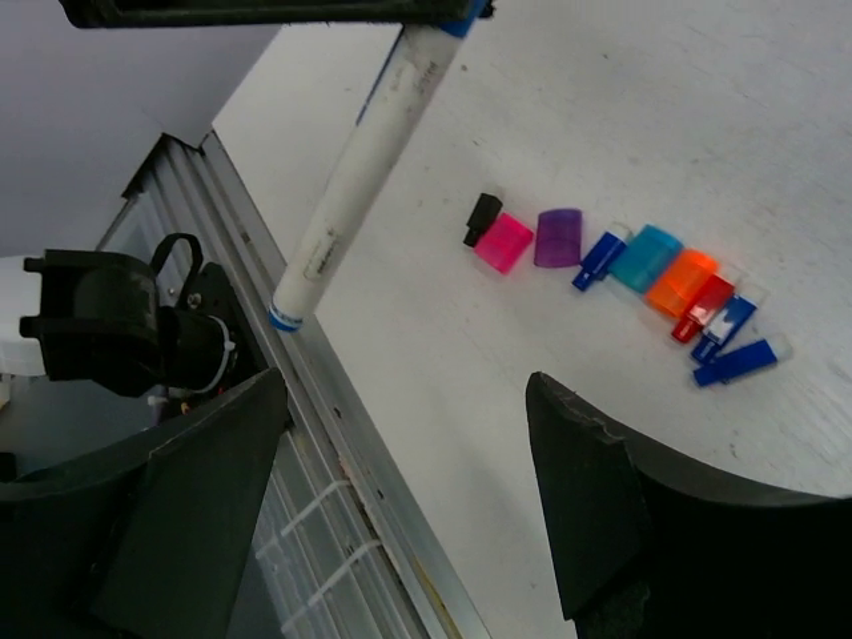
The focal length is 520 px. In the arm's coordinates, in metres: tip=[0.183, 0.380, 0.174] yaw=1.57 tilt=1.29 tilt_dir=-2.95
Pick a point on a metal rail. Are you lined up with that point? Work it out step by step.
Metal rail: pixel (346, 454)
Going straight down, the gripper lands at: (580, 444)
Gap right in the image ~ -0.168 m
Gap up in the image ~ 0.005 m
Image right, in the arm's axes = (cos(yaw), sin(yaw)) = (cos(1.57), sin(1.57)) = (0.001, 1.000)
Image up, in the arm's axes = (-sin(yaw), cos(yaw)) = (-1.000, 0.001)
Move = gap right * image right + gap up * image up = -0.168 * (0.001, 1.000) + 0.005 * (-1.000, 0.001) = (-0.005, -0.168) m
Goal = tip + move = (0.183, 0.380) + (-0.005, -0.168) = (0.178, 0.212) m
Distance to move = sqrt((-0.005)**2 + (-0.168)**2) = 0.168 m
Lined up (within 0.02 m)? 0.168 >= 0.02, so no
